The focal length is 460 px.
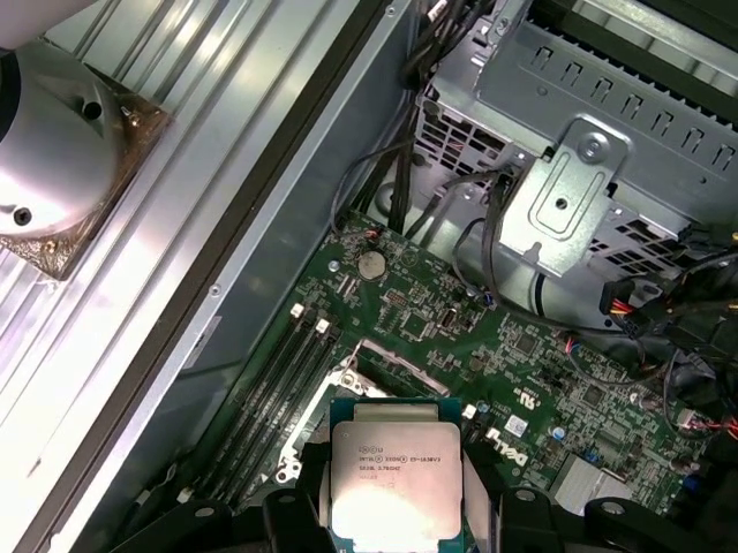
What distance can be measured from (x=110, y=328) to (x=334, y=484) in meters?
0.289

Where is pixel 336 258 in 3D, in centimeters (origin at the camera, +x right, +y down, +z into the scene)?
(-2.4, -1.7, 33.1)

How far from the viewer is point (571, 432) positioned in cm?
31.7

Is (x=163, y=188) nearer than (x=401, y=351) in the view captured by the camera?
No

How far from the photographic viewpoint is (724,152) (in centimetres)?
24.9

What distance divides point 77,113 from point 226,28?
0.137 metres

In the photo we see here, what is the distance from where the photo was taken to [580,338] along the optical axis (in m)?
0.327

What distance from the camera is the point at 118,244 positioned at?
1.190 feet

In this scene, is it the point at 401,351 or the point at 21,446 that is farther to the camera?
the point at 21,446

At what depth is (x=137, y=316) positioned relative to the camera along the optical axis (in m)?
0.359

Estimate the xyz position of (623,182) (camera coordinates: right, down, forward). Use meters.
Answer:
(0.141, -0.055, 0.251)

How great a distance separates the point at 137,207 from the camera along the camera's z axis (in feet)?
1.195

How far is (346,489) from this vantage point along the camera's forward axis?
0.480ft

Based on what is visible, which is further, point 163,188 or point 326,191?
point 163,188

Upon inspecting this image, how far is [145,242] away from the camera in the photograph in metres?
0.362

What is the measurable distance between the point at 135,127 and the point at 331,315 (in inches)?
8.57

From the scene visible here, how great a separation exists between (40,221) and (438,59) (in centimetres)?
30.6

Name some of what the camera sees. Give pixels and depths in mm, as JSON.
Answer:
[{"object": "cpu", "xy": [394, 470], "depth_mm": 147}]
